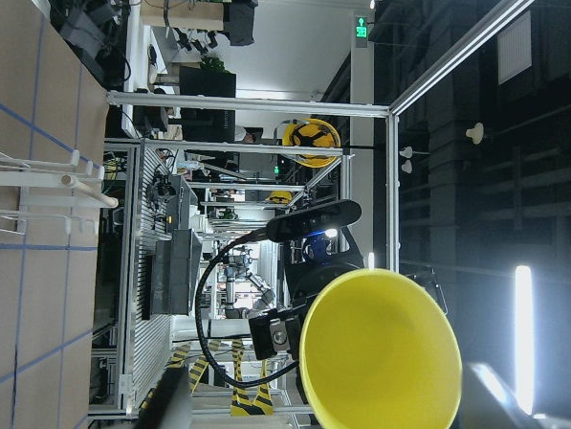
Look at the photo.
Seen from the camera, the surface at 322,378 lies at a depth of 9.3 inches.
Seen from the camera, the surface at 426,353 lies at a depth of 9.3 inches.
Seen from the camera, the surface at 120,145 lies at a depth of 76.3 inches.
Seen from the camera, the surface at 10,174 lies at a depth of 25.1 inches.
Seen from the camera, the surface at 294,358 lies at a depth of 10.9 inches.
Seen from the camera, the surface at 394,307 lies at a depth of 9.8 inches.
